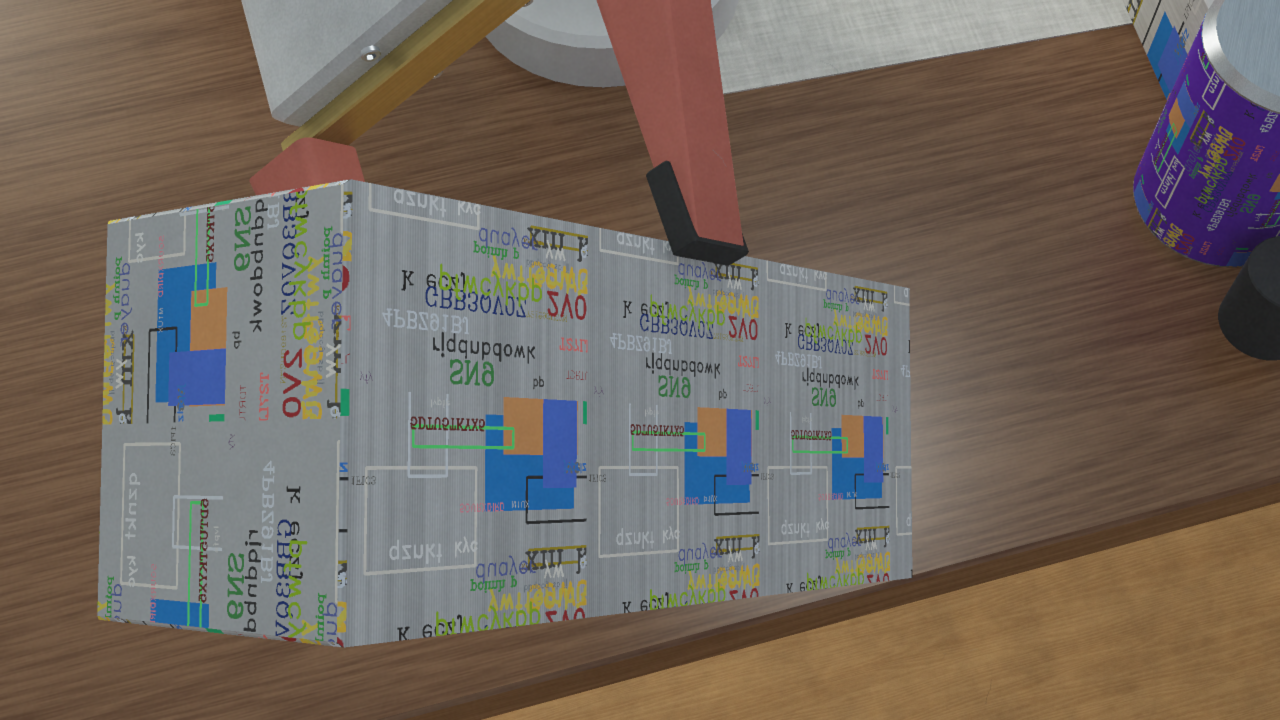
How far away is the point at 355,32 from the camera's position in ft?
1.22

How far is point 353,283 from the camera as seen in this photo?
24.5 centimetres

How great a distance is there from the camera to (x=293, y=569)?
248 millimetres

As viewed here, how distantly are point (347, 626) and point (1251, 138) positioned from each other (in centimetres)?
47.1

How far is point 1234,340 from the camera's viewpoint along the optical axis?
2.108 feet

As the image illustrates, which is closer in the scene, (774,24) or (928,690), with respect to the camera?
(774,24)

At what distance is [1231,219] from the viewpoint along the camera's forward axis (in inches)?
24.91

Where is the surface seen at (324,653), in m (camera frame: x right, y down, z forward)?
(-0.122, 0.113, 0.582)

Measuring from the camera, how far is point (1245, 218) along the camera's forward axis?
63.0cm

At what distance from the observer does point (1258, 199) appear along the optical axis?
2.029 feet

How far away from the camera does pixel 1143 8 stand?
2.368ft

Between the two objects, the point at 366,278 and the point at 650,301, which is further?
the point at 650,301

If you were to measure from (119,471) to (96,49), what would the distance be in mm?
519

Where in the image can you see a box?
[480,421]

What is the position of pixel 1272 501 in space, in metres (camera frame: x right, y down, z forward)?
(0.266, 0.060, 0.635)

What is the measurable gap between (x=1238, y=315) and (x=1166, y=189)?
6.2 centimetres

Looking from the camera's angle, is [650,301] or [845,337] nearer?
[650,301]

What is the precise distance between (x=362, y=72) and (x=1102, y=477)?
0.37 meters
